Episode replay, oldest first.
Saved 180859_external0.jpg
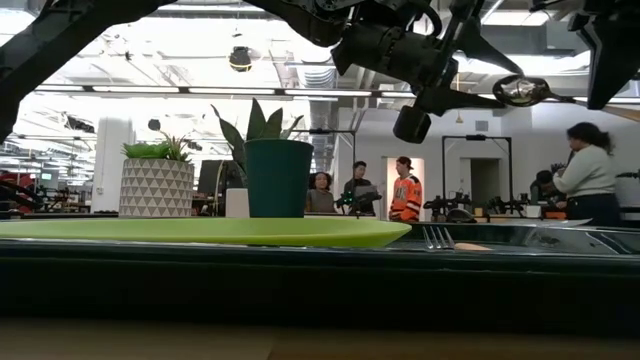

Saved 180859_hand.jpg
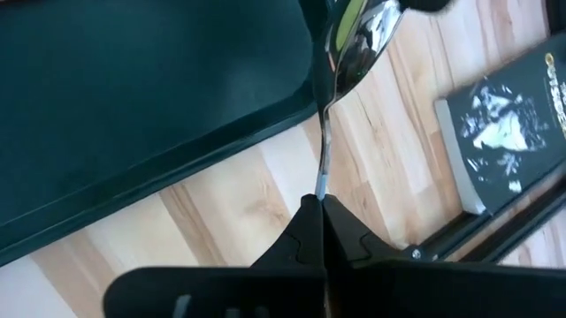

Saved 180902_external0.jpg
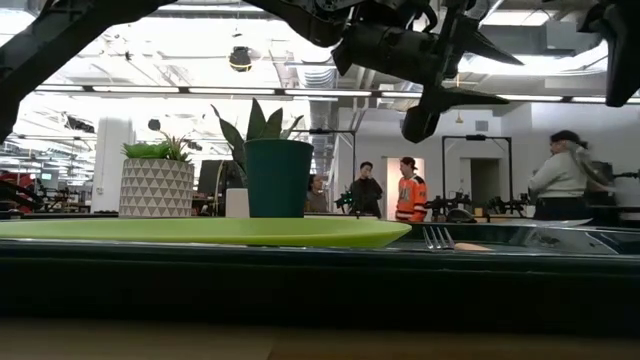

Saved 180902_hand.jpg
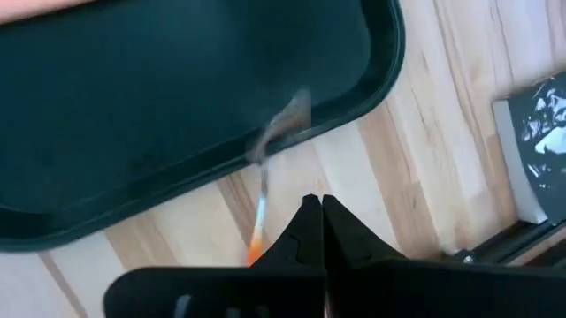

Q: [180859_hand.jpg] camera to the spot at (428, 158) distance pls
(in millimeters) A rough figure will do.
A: 313
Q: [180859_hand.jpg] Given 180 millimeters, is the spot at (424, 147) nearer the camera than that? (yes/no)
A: no
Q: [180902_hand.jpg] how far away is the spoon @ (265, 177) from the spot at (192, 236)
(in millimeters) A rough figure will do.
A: 75
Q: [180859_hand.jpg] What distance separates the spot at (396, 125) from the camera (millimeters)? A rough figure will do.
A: 293
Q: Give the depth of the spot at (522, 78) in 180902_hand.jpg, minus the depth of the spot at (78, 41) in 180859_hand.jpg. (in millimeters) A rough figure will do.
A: 109
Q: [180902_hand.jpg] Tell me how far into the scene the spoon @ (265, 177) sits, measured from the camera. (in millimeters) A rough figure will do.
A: 241
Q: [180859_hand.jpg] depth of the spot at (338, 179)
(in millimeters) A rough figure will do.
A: 275
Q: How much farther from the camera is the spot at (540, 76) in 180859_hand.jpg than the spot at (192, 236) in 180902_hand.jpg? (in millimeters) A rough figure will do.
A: 111
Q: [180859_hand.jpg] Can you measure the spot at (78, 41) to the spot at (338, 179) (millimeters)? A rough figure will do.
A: 229
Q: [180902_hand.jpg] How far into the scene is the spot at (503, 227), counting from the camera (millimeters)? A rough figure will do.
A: 316
